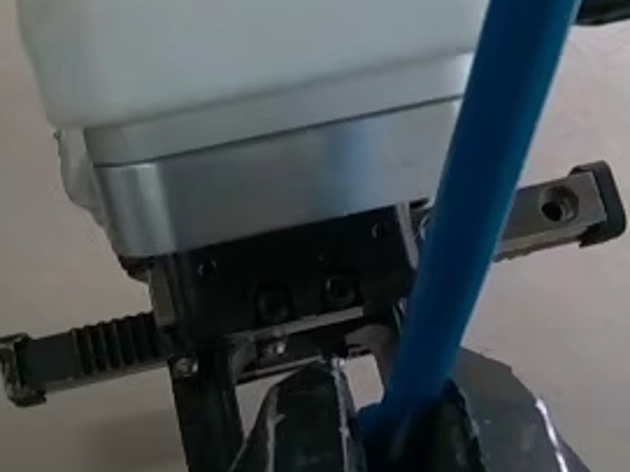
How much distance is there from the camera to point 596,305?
0.20m

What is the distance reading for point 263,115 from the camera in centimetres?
10.6

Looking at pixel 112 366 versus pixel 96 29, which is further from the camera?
pixel 112 366

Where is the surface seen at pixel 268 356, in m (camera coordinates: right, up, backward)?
(-0.007, -0.019, -0.144)

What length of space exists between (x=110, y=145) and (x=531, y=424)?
58 mm

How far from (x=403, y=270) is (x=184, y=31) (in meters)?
0.05

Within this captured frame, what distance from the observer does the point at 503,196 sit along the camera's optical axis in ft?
0.22

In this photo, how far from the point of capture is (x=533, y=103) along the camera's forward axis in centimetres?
6.4

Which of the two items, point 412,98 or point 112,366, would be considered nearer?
point 412,98

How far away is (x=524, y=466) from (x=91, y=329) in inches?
4.12

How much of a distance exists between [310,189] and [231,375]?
0.04 metres

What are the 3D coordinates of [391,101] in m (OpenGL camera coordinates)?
(0.009, 0.016, -0.109)

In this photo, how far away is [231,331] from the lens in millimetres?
130

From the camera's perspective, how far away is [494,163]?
6.6 cm

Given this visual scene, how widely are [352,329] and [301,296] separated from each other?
0.051 ft

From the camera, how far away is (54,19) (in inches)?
3.92

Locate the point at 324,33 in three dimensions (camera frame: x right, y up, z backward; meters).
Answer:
(0.001, 0.022, -0.103)

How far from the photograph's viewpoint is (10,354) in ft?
0.54

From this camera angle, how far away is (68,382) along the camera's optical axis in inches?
6.32
